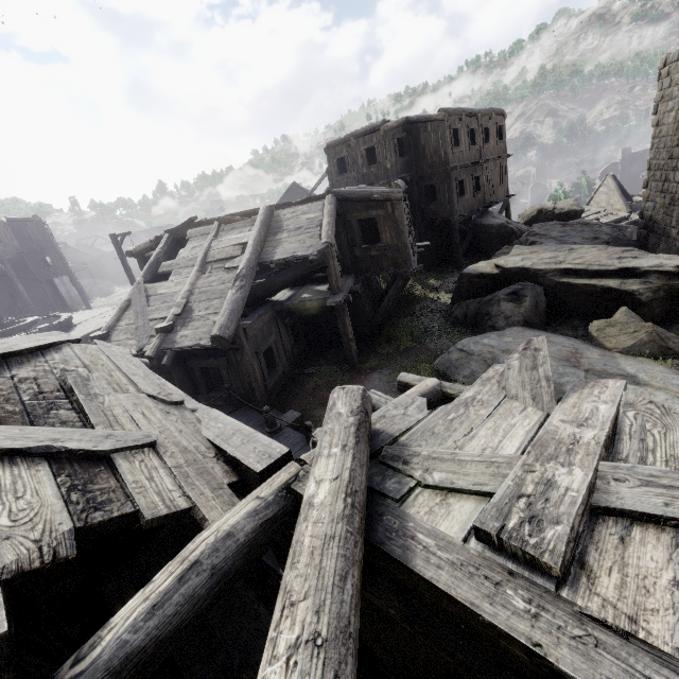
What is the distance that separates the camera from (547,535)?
2033 mm

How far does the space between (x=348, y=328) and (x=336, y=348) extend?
2026mm

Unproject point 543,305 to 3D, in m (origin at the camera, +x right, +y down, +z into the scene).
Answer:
(7.17, -1.21, 11.91)

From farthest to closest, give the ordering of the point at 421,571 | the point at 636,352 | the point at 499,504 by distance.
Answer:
1. the point at 636,352
2. the point at 499,504
3. the point at 421,571

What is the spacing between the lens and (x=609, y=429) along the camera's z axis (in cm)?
302

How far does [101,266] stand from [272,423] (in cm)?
5878

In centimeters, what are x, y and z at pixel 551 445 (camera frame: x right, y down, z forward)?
(178, 89, 286)

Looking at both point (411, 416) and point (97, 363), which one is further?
point (97, 363)

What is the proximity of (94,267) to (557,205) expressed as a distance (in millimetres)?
60616

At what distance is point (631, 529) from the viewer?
2133 millimetres

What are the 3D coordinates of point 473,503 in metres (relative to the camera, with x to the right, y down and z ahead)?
(0.97, 1.18, 2.45)

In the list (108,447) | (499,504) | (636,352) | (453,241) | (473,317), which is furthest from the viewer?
(453,241)

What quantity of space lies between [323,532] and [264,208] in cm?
1203

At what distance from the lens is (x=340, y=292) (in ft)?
36.2

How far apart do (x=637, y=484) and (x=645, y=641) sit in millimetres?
1056

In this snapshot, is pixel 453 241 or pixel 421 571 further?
pixel 453 241

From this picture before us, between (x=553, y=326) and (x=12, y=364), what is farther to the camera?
(x=553, y=326)

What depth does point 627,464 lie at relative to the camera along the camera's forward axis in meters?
2.56

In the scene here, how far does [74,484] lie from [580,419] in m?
4.44

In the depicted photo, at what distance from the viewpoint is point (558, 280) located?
1193 cm

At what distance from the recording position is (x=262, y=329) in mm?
10945

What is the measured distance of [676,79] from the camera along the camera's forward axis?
500 inches

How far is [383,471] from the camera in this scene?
9.31 ft
